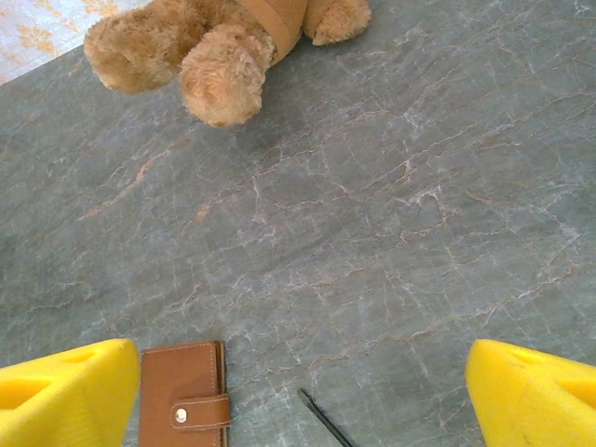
Could you estimate how far point (59,179) is from the camera? ~478 millimetres
Does point (180,260) or point (565,32) sit farther from the camera? point (180,260)
Seen from the camera, which is farther off, point (539,102) or point (322,77)? point (322,77)
Find the distance between point (358,281) and the camera. ~270 millimetres
how far point (59,179) from point (214,323) ~332 millimetres
So is point (214,323) further from the camera than 200 millimetres, would you say? Answer yes or no. yes
